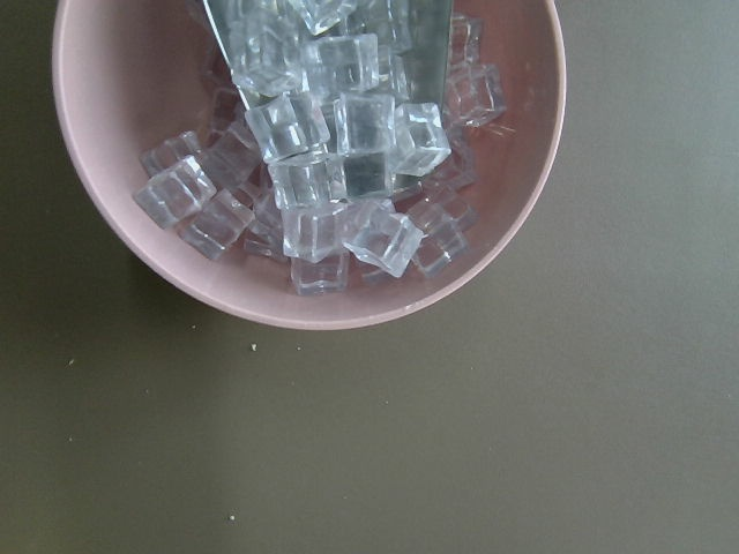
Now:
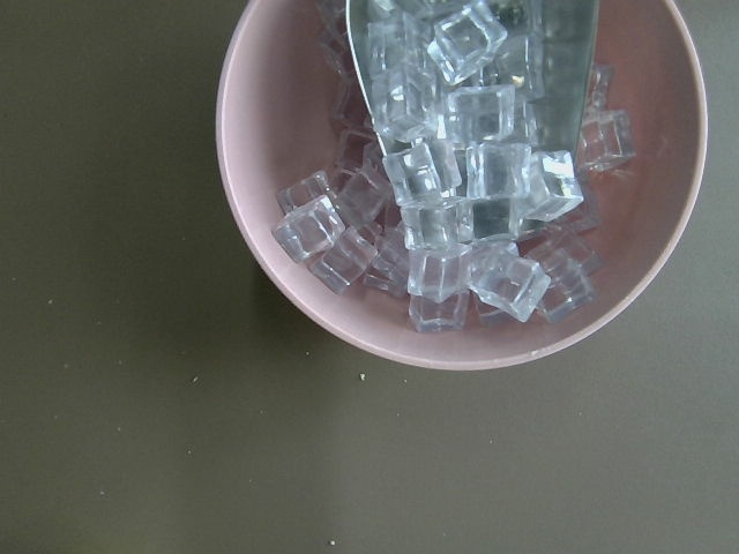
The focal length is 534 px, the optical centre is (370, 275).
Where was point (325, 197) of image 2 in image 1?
[190, 158]
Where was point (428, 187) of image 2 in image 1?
[296, 143]
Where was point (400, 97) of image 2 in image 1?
[256, 46]
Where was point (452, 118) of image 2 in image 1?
[317, 70]
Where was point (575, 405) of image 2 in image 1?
[467, 360]
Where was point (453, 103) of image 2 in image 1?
[316, 53]
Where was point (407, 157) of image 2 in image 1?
[272, 112]
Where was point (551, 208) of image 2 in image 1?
[421, 161]
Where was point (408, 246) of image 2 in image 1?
[279, 206]
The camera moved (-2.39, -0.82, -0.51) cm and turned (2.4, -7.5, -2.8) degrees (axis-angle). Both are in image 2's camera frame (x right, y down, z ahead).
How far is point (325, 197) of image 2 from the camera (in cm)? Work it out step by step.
In image 1: (190, 158)
Lens distortion: small
With the camera's turn undone = (190, 158) rotated by (-2.4, 7.5, 2.8) degrees = (271, 178)
Parallax in x = 271 − 325 = -54 px
Pixels from centre = 271 − 370 = -99 px
Depth = (focal length × move right − pixels from centre × move ahead) / parallax = (534 × (-2.39) − (-99) × (-0.51)) / (-54) = (-1276.26 − 50.49) / (-54) = -1326.75 / (-54) = 24.6 cm
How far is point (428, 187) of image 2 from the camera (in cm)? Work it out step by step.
In image 1: (296, 143)
Lens distortion: small
With the camera's turn undone = (296, 143) rotated by (-2.4, 7.5, 2.8) degrees = (373, 166)
Parallax in x = 373 − 428 = -55 px
Pixels from centre = 373 − 370 = 3 px
Depth = (focal length × move right − pixels from centre × move ahead) / parallax = (534 × (-2.39) − 3 × (-0.51)) / (-55) = (-1276.26 − (-1.53)) / (-55) = -1274.73 / (-55) = 23.2 cm
